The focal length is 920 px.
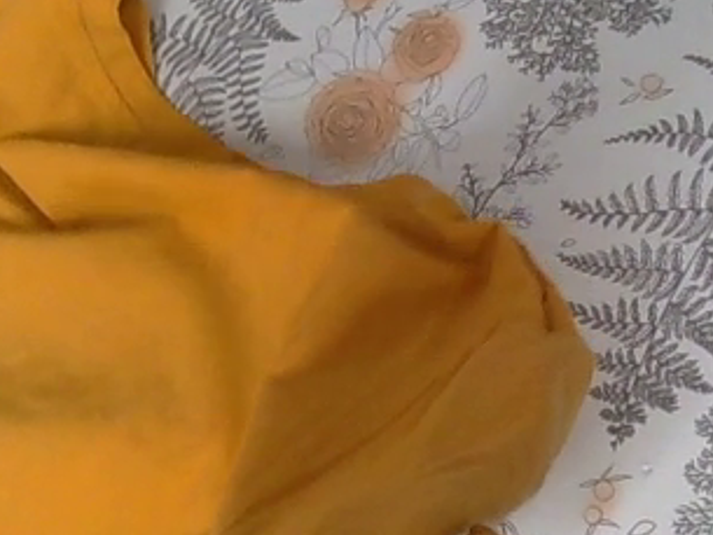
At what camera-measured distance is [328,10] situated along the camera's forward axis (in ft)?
1.255

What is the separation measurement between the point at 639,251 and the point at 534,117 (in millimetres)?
66

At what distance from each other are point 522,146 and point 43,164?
0.607ft

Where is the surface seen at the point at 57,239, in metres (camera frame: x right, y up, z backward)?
(-0.112, 0.011, -0.356)

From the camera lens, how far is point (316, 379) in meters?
0.240

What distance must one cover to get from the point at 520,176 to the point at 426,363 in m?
0.123

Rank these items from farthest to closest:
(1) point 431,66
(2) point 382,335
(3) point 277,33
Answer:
(3) point 277,33
(1) point 431,66
(2) point 382,335

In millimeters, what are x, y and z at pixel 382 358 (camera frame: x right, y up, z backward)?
(7, -24, -242)

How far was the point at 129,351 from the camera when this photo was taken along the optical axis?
1.086 ft

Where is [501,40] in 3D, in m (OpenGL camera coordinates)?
(0.057, 0.089, -0.355)

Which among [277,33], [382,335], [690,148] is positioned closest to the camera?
[382,335]

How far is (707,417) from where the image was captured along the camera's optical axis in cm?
29.8

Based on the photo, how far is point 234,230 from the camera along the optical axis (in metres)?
0.330

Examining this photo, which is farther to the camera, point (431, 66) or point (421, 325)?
point (431, 66)

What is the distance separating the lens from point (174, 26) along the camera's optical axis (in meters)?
0.405

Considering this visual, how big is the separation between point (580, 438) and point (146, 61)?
0.785 ft

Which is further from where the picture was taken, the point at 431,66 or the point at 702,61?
the point at 431,66

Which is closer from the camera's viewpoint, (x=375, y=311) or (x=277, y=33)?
(x=375, y=311)

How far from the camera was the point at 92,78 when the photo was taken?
378mm

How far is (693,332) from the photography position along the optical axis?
0.306m

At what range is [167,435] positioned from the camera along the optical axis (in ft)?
1.041

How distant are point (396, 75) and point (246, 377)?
13.6 cm

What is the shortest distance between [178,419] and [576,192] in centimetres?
16.2
